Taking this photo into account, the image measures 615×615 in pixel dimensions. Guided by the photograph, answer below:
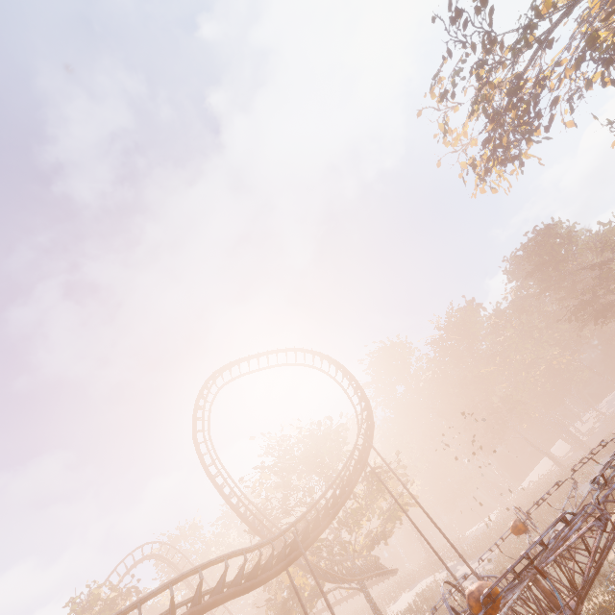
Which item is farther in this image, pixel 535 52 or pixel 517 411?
pixel 517 411

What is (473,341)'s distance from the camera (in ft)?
213

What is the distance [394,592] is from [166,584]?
167ft

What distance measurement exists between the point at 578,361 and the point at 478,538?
5434cm

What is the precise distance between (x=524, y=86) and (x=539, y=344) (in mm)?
52446

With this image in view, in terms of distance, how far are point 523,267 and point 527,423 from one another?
39357 mm

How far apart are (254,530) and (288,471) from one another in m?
6.05

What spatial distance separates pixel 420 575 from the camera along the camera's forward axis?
151ft

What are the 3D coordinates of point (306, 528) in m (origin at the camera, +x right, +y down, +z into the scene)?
(-0.08, 11.60, 16.11)

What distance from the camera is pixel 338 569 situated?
25594 millimetres

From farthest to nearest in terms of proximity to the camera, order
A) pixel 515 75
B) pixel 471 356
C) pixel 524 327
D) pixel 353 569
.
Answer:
pixel 471 356 → pixel 524 327 → pixel 353 569 → pixel 515 75

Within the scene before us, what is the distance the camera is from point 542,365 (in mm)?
64062

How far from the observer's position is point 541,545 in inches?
180

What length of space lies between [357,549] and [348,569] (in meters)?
6.44

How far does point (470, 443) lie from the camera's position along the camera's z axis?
2304 inches

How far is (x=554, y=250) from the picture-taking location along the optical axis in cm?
5097

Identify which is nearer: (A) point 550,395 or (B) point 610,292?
(B) point 610,292

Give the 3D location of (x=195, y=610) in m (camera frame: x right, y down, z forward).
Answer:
(-4.17, 11.28, 11.45)

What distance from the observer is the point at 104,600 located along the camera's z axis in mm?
24234

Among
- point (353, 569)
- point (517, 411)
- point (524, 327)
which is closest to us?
point (353, 569)

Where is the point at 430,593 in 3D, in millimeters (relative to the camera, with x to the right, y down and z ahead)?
(15166, 35386, 38062)

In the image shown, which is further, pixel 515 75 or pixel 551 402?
pixel 551 402

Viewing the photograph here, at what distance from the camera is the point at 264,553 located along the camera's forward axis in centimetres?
2552
